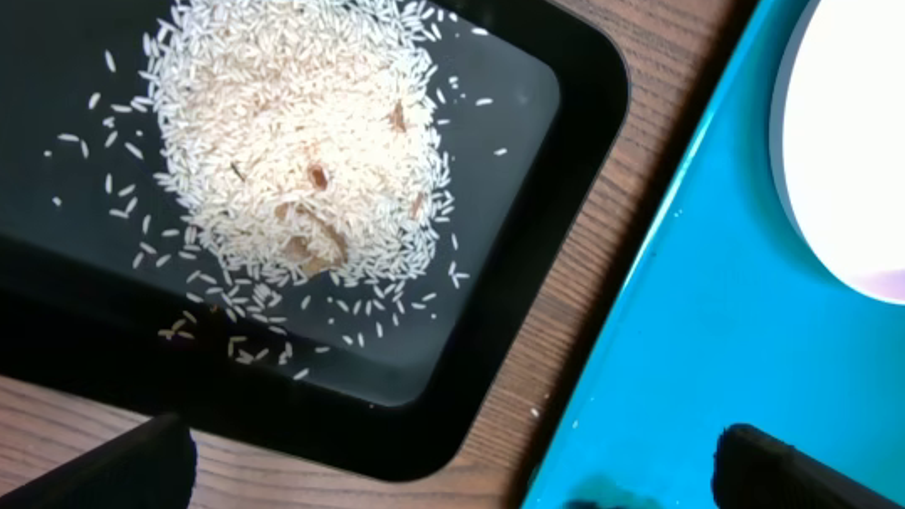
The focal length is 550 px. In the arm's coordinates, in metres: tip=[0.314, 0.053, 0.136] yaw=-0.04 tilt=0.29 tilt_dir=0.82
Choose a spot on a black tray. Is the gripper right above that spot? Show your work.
Black tray: at (46, 314)
Going straight down, the gripper lands at: (392, 253)
Gap right in the picture ~ -0.133 m
Gap up in the picture ~ -0.019 m
Picture right, in the arm's axes = (cos(yaw), sin(yaw)) = (cos(-0.04), sin(-0.04)) = (0.999, -0.040)
Picture up, in the arm's axes = (-sin(yaw), cos(yaw)) = (0.040, 0.999)
Move = gap right * picture right + gap up * picture up = -0.133 * (0.999, -0.040) + (-0.019) * (0.040, 0.999) = (-0.134, -0.014) m
New position = tip + move = (0.314, 0.053) + (-0.134, -0.014) = (0.180, 0.039) m
Distance to move = sqrt((-0.134)**2 + (-0.014)**2) = 0.135 m
Lined up (within 0.02 m)? 0.135 >= 0.02, so no
